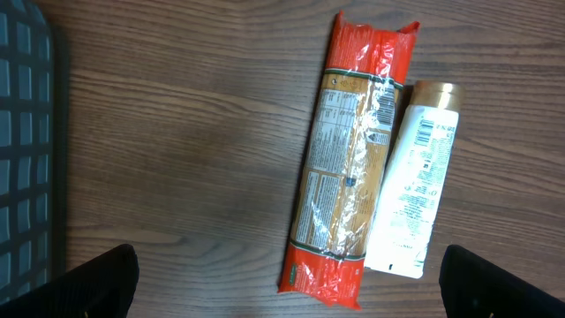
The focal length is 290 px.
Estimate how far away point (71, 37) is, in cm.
29.6
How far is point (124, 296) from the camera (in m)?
0.09
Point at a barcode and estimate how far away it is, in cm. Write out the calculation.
Pixel: (426, 124)
Edge pixels: (420, 144), (427, 120)
Size in pixels = sqrt((427 - 420)^2 + (144 - 120)^2) = 25 px
Real size ≈ 2.5 cm
Distance = focal length * real size / size in pixels = 290 * 2.5 / 25 = 29.0 cm
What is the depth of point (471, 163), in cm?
32.9
